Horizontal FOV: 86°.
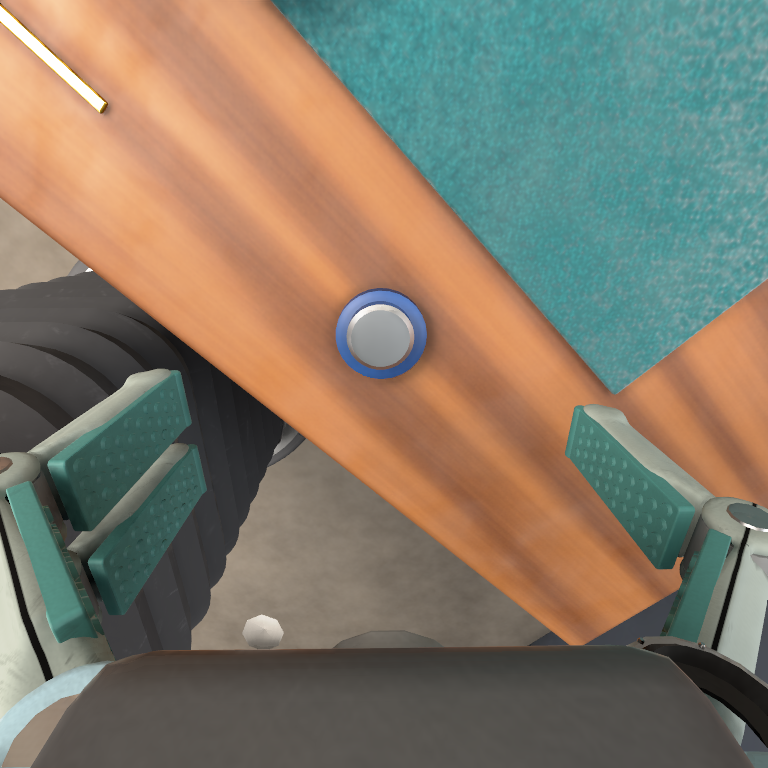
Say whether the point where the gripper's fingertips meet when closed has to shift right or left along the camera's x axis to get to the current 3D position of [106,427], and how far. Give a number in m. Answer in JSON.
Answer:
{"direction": "left", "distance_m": 0.062}

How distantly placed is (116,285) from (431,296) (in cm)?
16.3

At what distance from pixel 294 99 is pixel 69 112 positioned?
99 mm

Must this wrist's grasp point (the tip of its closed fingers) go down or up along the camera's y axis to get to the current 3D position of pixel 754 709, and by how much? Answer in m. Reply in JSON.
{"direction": "down", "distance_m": 0.016}

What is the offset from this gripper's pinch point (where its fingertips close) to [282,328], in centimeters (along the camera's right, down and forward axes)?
(-5.4, -4.5, 8.8)

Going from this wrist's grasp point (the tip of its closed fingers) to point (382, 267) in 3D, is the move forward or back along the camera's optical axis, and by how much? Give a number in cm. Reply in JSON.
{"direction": "forward", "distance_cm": 7.6}

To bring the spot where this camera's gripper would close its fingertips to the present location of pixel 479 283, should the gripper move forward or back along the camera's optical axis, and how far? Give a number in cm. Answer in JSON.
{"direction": "forward", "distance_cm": 8.0}

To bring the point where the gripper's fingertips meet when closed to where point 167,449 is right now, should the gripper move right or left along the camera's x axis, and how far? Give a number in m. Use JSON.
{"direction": "left", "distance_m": 0.067}

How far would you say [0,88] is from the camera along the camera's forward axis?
0.577 feet

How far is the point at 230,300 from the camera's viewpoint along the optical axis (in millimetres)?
213

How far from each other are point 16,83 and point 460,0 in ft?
0.626

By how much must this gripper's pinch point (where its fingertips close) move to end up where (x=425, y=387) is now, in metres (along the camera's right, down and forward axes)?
(0.024, -0.013, 0.103)

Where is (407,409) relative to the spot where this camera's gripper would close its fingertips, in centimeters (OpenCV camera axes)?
(1.4, 0.0, 10.8)

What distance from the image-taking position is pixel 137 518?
10.2cm

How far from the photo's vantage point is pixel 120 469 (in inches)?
3.71

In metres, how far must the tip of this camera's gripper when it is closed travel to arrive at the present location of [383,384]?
0.103

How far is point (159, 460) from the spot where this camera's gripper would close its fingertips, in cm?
6.8

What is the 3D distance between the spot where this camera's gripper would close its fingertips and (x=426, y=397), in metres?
0.109

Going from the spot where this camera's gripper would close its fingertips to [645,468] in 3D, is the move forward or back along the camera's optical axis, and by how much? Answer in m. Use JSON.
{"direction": "back", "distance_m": 0.034}

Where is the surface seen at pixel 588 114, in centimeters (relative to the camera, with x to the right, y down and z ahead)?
(9.0, -11.9, 18.0)
